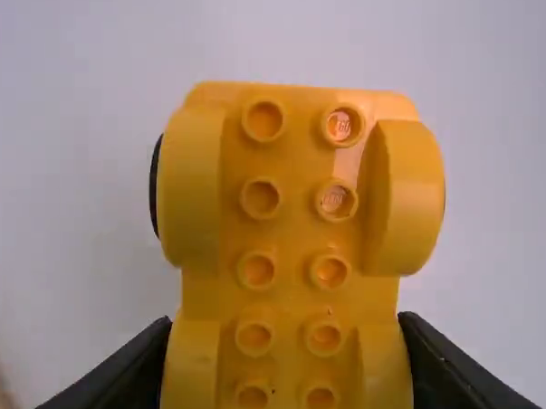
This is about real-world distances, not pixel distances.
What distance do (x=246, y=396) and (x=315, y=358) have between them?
1.8 centimetres

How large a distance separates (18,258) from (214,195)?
0.856 ft

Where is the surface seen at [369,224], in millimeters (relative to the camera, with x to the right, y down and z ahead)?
(20, 4, 74)

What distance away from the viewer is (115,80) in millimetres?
267

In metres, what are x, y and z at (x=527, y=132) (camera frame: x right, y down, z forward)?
(0.206, -0.058, 0.276)

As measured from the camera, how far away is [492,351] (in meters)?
0.268

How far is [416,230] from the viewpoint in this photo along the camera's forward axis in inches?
2.76

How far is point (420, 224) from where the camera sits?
7.0 cm

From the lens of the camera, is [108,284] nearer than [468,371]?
No

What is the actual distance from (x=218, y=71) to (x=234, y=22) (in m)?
0.041

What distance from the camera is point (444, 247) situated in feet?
0.885

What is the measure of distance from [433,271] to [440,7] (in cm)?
21.1

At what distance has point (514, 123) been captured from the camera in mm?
276

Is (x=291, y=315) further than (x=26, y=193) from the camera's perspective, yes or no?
No

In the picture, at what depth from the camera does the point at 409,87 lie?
274 millimetres

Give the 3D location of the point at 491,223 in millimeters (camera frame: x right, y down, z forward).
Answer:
(173, 15, 272)

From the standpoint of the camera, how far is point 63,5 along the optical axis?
268 millimetres

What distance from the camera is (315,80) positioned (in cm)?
27.2

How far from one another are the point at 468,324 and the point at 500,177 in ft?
0.389

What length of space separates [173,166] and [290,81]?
0.737 ft
